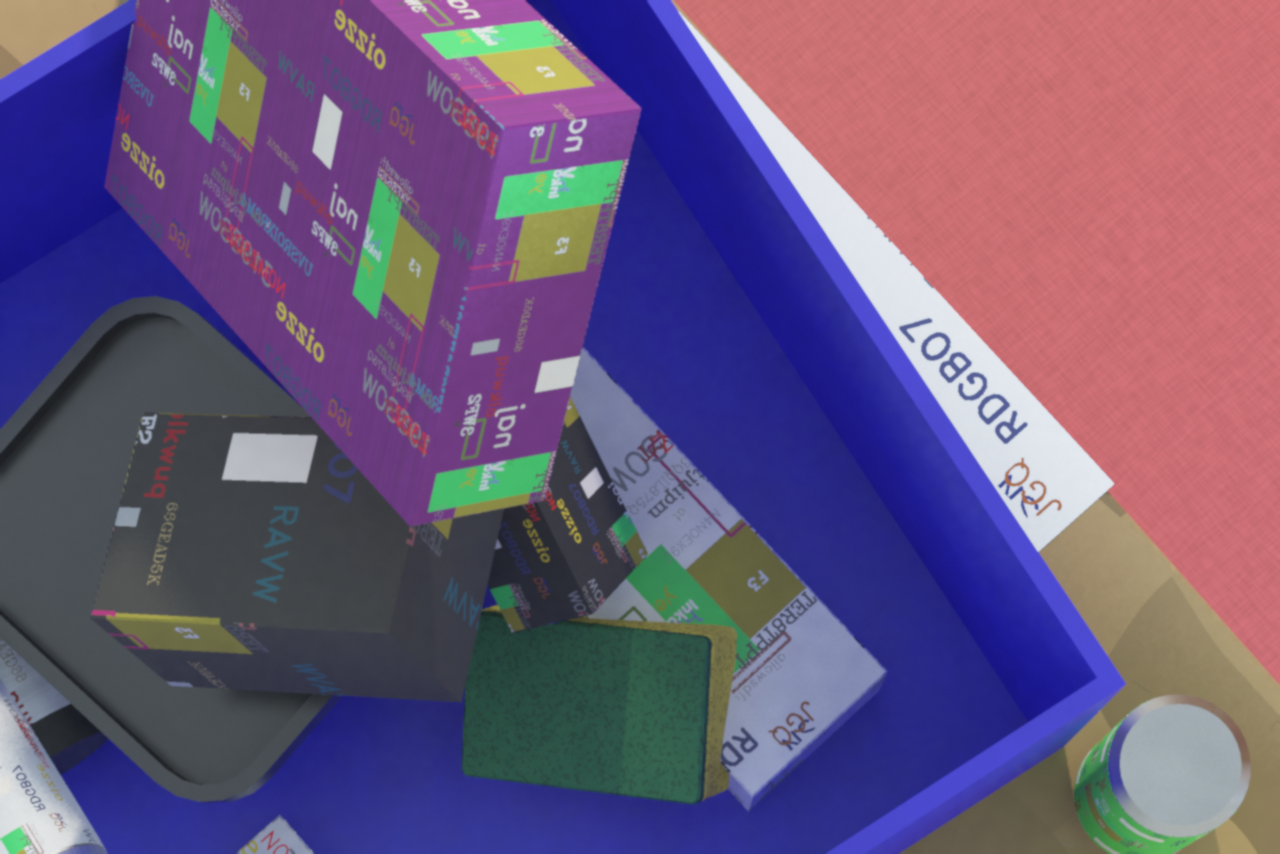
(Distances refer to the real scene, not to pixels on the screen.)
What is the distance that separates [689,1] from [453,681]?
1100 mm

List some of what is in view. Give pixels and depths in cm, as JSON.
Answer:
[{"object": "sponge", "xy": [600, 706], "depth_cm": 162.1}, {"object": "can", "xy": [1162, 777], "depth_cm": 156.0}]

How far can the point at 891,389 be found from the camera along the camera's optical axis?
5.009 ft

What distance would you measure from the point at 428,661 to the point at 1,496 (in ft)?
0.742

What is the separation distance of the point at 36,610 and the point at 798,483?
0.311m

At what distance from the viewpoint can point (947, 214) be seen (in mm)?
2550

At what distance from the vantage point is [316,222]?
144.0 centimetres

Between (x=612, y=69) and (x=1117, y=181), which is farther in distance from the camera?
(x=1117, y=181)

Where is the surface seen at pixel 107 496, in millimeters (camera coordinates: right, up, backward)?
(-207, -27, -1642)

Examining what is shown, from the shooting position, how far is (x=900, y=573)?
1.706m

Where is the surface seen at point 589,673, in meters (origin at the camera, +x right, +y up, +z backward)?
(-0.019, -0.095, -1.621)

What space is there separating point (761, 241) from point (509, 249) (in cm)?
25.2

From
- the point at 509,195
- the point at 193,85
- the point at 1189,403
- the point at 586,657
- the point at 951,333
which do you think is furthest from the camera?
the point at 1189,403

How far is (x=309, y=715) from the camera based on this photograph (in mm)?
1606

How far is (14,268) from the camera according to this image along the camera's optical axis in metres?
1.719

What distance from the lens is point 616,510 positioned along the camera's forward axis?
1.606m

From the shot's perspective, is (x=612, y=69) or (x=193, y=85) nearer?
(x=193, y=85)

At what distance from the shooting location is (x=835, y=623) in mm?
1636
